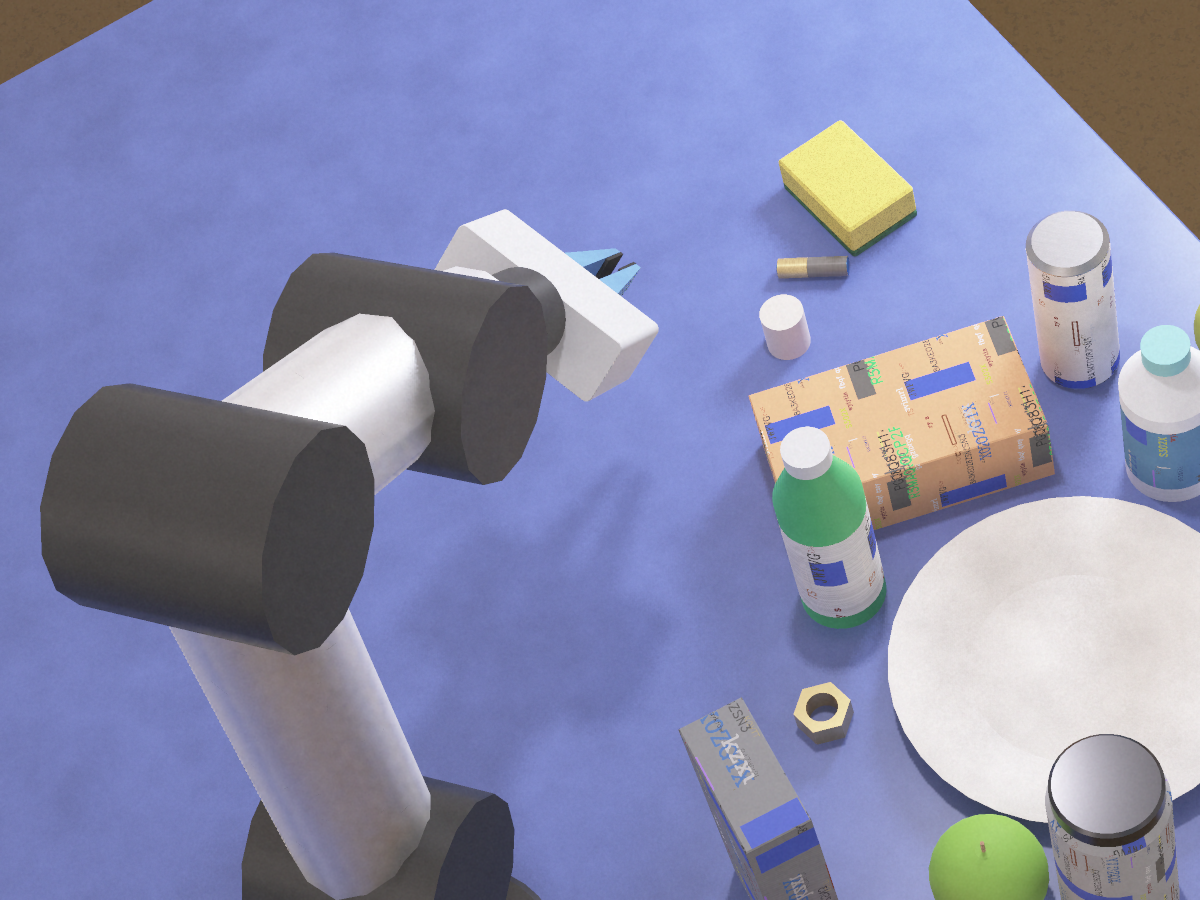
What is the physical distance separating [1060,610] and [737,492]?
9.38 inches

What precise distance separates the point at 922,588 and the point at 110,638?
0.564 metres

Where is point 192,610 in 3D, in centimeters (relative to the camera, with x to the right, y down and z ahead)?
(-18.4, 7.3, 120.1)

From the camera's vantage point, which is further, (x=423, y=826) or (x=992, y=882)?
(x=992, y=882)

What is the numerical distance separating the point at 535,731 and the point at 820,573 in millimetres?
218

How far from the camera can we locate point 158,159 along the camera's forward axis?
6.840 feet

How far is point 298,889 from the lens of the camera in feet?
4.749

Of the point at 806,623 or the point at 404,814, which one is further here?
the point at 806,623

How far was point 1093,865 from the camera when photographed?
146.6 cm

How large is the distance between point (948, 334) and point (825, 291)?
0.141 m

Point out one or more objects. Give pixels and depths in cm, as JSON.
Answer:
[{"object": "bottle", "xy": [827, 532], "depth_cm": 162.5}]

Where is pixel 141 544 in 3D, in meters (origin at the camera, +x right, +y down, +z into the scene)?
(-0.206, 0.042, 1.192)

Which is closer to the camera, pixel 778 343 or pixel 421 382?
pixel 421 382

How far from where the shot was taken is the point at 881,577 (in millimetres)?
1709

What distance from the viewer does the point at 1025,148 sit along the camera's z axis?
6.259 feet

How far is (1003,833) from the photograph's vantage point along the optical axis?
155.1cm

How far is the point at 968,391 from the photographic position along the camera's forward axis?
1.731 meters

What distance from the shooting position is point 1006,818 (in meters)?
1.568
